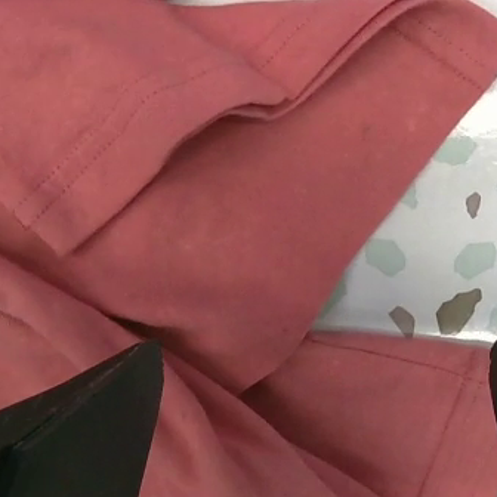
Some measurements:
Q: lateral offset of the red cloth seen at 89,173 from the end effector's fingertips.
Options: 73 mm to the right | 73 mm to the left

73 mm to the left

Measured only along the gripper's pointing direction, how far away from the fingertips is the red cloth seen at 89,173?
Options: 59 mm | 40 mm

59 mm

